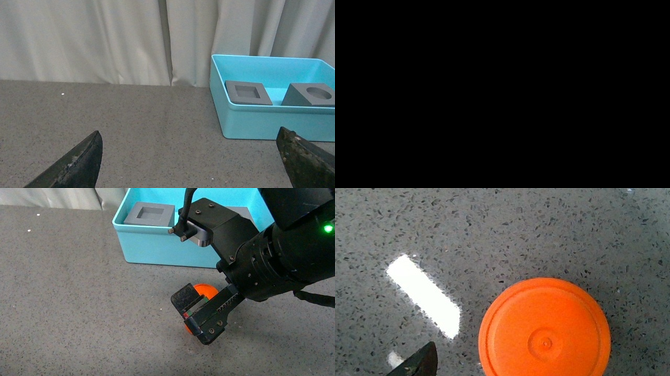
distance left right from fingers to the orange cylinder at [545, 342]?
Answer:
left 0.2 centimetres
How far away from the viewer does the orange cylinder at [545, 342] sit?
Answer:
9.8 centimetres
